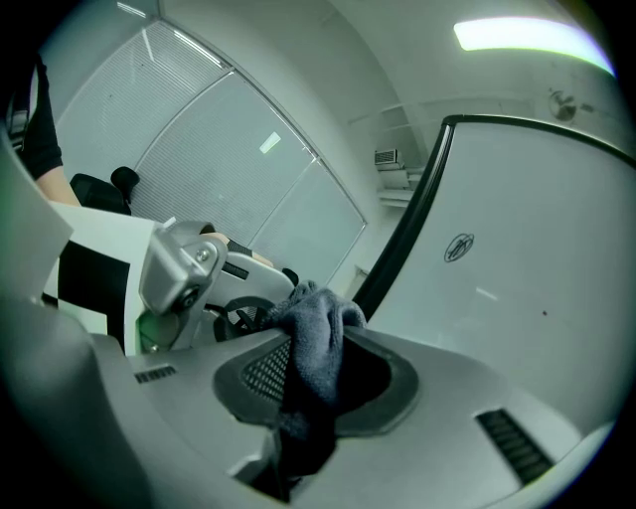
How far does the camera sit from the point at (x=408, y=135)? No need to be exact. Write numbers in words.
five feet
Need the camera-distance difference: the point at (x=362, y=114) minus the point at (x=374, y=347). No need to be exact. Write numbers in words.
four feet
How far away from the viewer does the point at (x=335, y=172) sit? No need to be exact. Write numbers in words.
five feet
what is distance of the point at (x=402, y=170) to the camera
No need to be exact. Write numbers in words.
five feet
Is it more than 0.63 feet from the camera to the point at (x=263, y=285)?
no
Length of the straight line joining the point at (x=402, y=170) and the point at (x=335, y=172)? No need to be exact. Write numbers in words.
three feet
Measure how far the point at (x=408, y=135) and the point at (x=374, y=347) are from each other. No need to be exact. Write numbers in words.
nine feet
